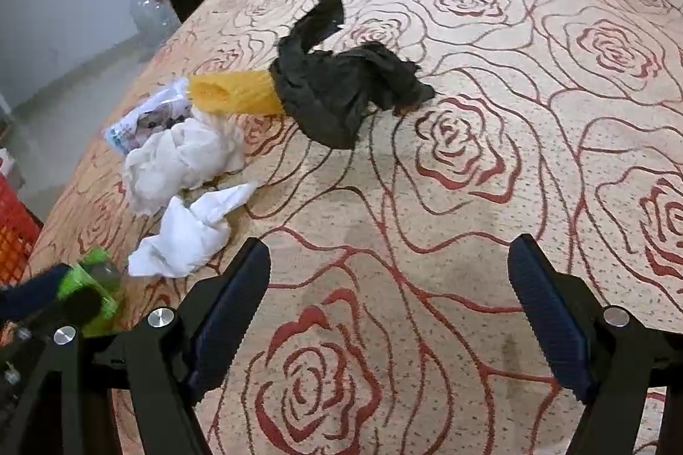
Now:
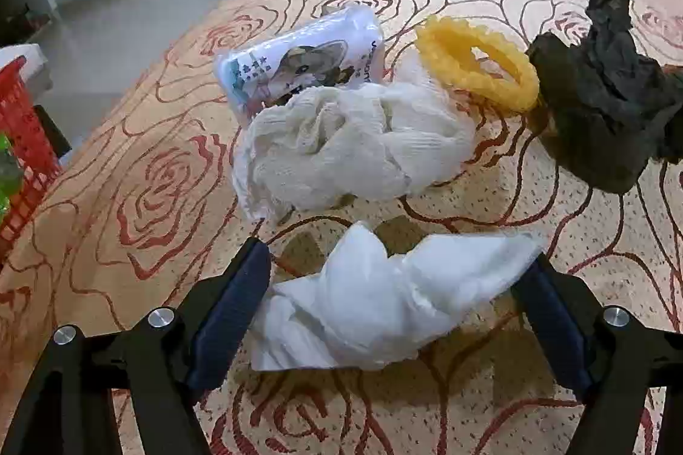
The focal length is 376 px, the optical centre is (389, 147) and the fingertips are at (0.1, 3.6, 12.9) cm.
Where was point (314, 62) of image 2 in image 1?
[157, 119]
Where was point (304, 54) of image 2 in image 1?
[149, 116]
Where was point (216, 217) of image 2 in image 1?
[127, 223]
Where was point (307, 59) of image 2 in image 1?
[151, 118]
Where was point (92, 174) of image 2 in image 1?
[60, 224]
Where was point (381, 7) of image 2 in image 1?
[230, 62]
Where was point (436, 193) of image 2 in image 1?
[233, 178]
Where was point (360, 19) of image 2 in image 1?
[178, 86]
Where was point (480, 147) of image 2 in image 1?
[264, 143]
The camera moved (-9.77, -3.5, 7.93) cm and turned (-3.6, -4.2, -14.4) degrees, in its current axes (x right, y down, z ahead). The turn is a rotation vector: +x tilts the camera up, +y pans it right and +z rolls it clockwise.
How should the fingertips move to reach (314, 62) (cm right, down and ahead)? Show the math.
Match in image 1: (157, 119)
Lens distortion: too large to triangulate
Depth ≈ 13.9 cm
Right of the camera ≈ -2.8 cm
Down from the camera ≈ -3.3 cm
Offset = (right, down, depth) − fingertips = (-2.8, -3.3, 13.9) − (0.1, 3.6, 12.9) = (-2.9, -6.9, 1.0) cm
Between the fingers? no
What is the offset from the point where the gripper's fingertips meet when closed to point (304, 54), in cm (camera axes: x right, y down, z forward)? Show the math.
Match in image 1: (149, 116)
Lens distortion: too large to triangulate
Depth ≈ 13.6 cm
Right of the camera ≈ -3.2 cm
Down from the camera ≈ -3.5 cm
Offset = (right, down, depth) − fingertips = (-3.2, -3.5, 13.6) − (0.1, 3.6, 12.9) = (-3.3, -7.1, 0.7) cm
Between the fingers? no
